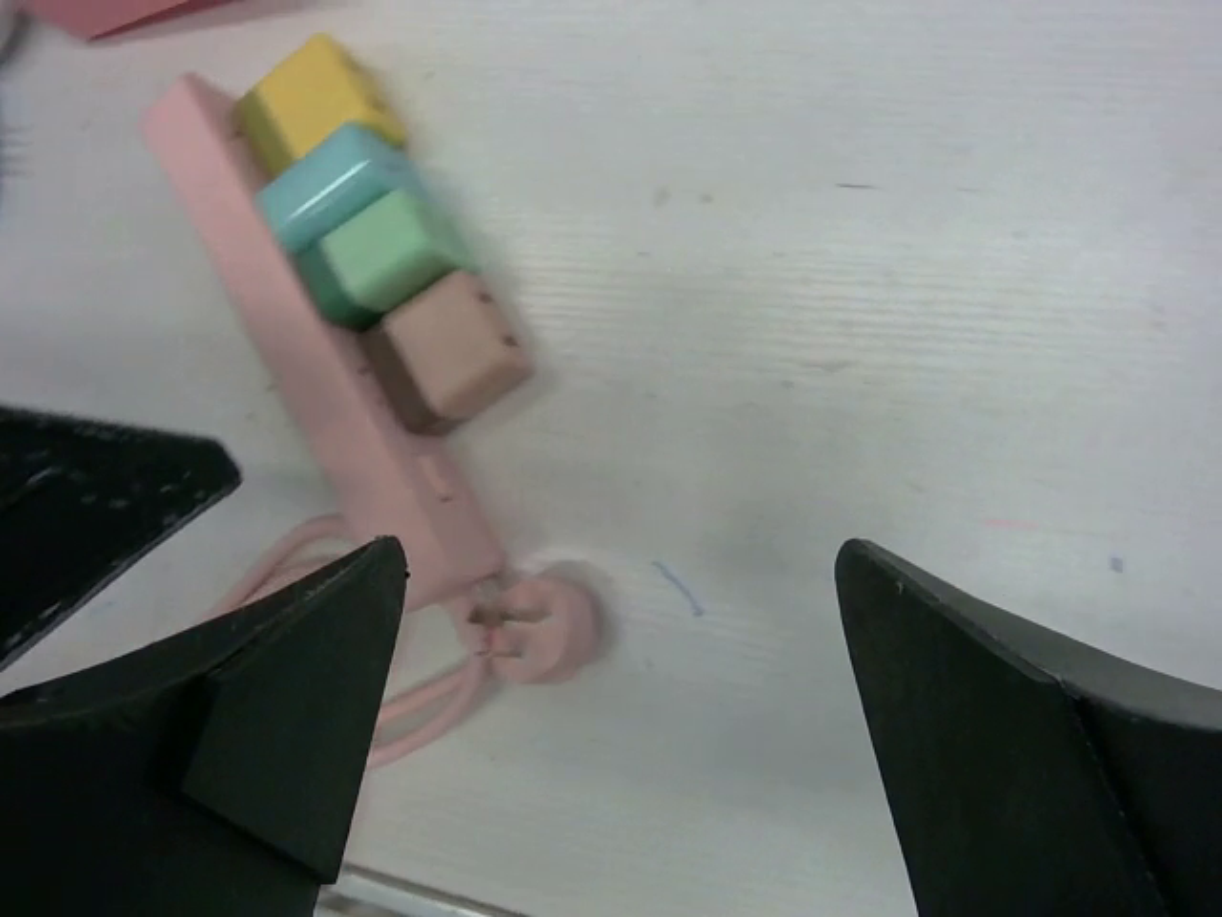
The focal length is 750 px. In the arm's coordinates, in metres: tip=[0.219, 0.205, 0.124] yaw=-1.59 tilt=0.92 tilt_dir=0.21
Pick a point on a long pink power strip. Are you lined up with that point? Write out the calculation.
Long pink power strip: at (396, 482)
Where the gripper would land if it went straight down: (715, 526)
Gap right in the picture ≈ -0.094 m
Gap up in the picture ≈ 0.014 m
Picture right, in the arm's axes = (cos(yaw), sin(yaw)) = (cos(-1.59), sin(-1.59)) = (-0.019, -1.000)
Picture up, in the arm's axes = (-sin(yaw), cos(yaw)) = (1.000, -0.019)
Move = gap right · picture right + gap up · picture up = -0.094 · (-0.019, -1.000) + 0.014 · (1.000, -0.019) = (0.016, 0.094) m
Target = tip + move = (0.219, 0.205) + (0.016, 0.094) = (0.235, 0.299) m
Length of the move = √(0.016² + 0.094²) = 0.095 m
Lined up (within 0.02 m)? 0.095 ≥ 0.02, so no
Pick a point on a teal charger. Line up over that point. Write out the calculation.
Teal charger: at (354, 167)
Where the gripper would land if it went straight down: (715, 526)
Gap right in the picture ≈ -0.106 m
Gap up in the picture ≈ 0.115 m
Picture right, in the arm's axes = (cos(yaw), sin(yaw)) = (cos(-1.59), sin(-1.59)) = (-0.019, -1.000)
Picture up, in the arm's axes = (-sin(yaw), cos(yaw)) = (1.000, -0.019)
Move = gap right · picture right + gap up · picture up = -0.106 · (-0.019, -1.000) + 0.115 · (1.000, -0.019) = (0.117, 0.104) m
Target = tip + move = (0.219, 0.205) + (0.117, 0.104) = (0.336, 0.309) m
Length of the move = √(0.117² + 0.104²) = 0.157 m
Lined up to begin with (within 0.02 m)? 0.157 ≥ 0.02, so no
